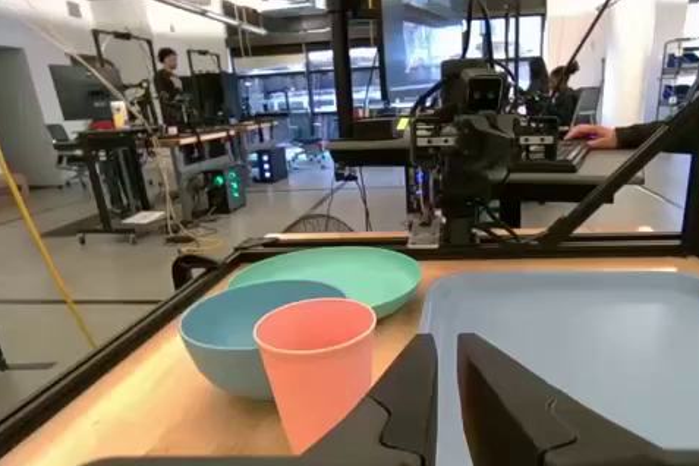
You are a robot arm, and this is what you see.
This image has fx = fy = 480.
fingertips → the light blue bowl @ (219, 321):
39 cm
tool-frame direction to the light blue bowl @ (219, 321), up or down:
down
